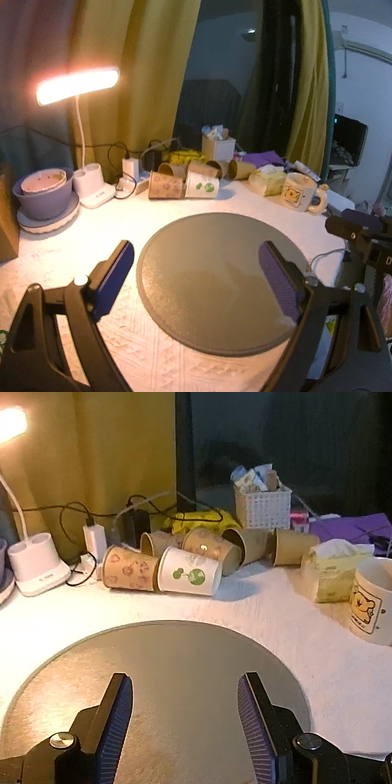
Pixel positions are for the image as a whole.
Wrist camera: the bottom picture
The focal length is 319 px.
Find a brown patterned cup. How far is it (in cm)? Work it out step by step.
Location: (130, 575)
Edges: (102, 566), (156, 572)
Span in the image = sqrt((156 - 102)**2 + (572 - 566)**2) = 54 px
Real span ~ 8.6 cm
Depth = focal length * real span / span in the image = 319 * 8.6 / 54 = 50.8 cm
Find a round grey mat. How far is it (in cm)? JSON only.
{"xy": [158, 724], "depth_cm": 28.3}
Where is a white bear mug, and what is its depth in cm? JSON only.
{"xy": [385, 603], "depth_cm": 32.1}
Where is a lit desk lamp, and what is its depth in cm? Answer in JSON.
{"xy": [32, 570], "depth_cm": 53.5}
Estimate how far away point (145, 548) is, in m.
0.56
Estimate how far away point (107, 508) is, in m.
0.57
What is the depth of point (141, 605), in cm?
47.5
